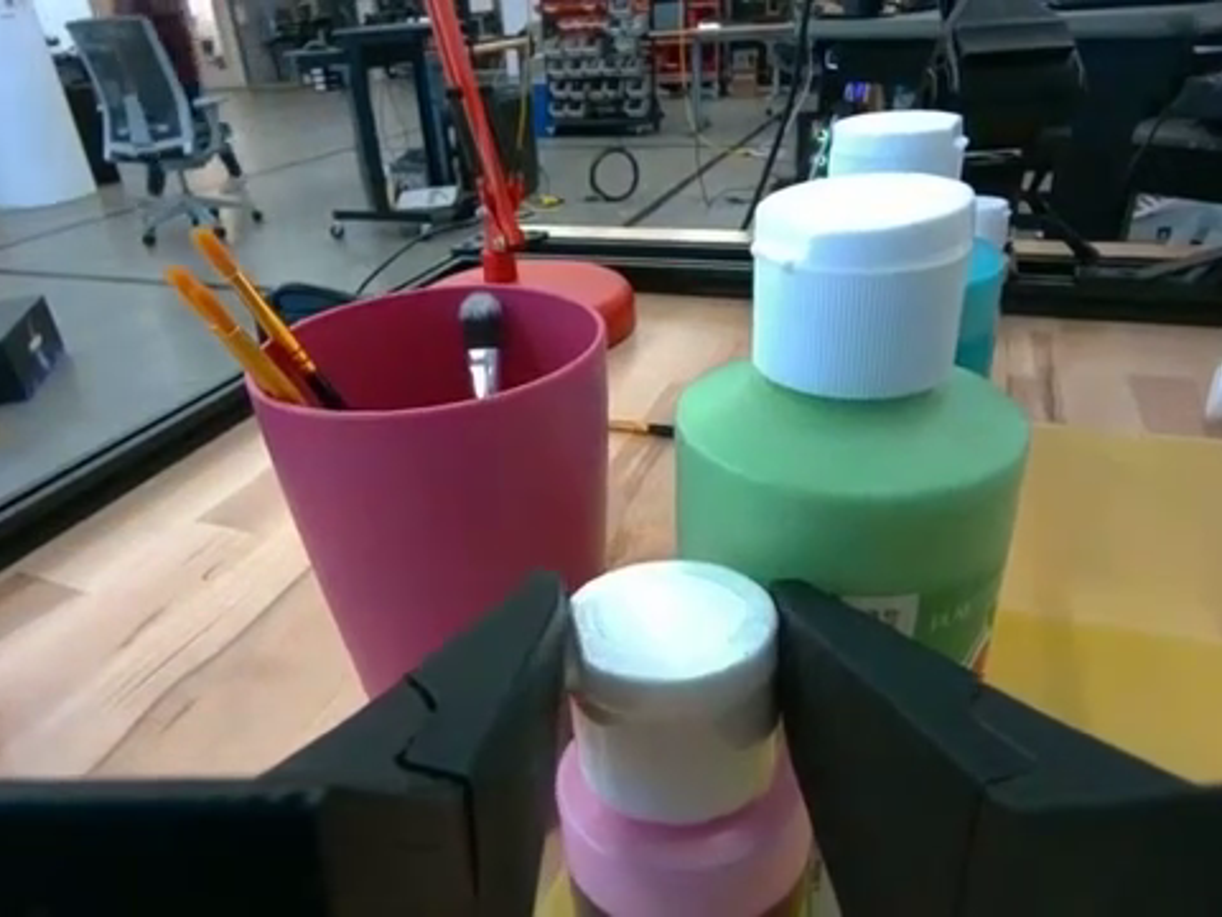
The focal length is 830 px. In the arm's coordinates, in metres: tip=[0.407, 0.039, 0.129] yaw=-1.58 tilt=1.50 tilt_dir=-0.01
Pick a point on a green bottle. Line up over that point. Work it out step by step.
Green bottle: at (854, 436)
Going straight down, the gripper lands at: (668, 609)
Error right in the image ≈ 0.023 m
Error up in the image ≈ 0.002 m
Image right, in the arm's axes = (cos(yaw), sin(yaw)) = (cos(-1.58), sin(-1.58)) = (-0.009, -1.000)
Image up, in the arm's axes = (-sin(yaw), cos(yaw)) = (1.000, -0.009)
Move = error right * image right + error up * image up = 0.023 * (-0.009, -1.000) + 0.002 * (1.000, -0.009) = (0.002, -0.023) m
Goal = tip + move = (0.407, 0.039) + (0.002, -0.023) = (0.409, 0.016) m
Length of the move = sqrt(0.002^2 + (-0.023)^2) = 0.023 m
Lined up to begin with (within 0.02 m)? 0.023 >= 0.02, so no
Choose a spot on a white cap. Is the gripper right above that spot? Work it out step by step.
White cap: at (668, 668)
Going straight down, the gripper lands at: (668, 609)
Error right in the image ≈ -0.001 m
Error up in the image ≈ -0.017 m
Image right, in the arm's axes = (cos(yaw), sin(yaw)) = (cos(-1.58), sin(-1.58)) = (-0.009, -1.000)
Image up, in the arm's axes = (-sin(yaw), cos(yaw)) = (1.000, -0.009)
Move = error right * image right + error up * image up = -0.001 * (-0.009, -1.000) + (-0.017) * (1.000, -0.009) = (-0.017, 0.001) m
Goal = tip + move = (0.407, 0.039) + (-0.017, 0.001) = (0.390, 0.040) m
Length of the move = sqrt((-0.017)^2 + 0.001^2) = 0.017 m
Lined up (within 0.02 m)? 0.017 < 0.02, so yes
